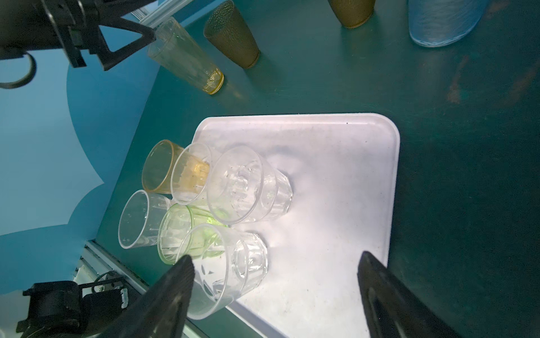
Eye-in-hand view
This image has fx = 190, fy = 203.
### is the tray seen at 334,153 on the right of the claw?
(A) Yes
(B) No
(A)

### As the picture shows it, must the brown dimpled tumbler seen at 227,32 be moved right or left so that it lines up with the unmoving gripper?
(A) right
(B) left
(A)

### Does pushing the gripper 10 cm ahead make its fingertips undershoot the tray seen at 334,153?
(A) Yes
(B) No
(A)

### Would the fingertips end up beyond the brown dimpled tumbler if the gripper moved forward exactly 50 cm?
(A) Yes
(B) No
(A)

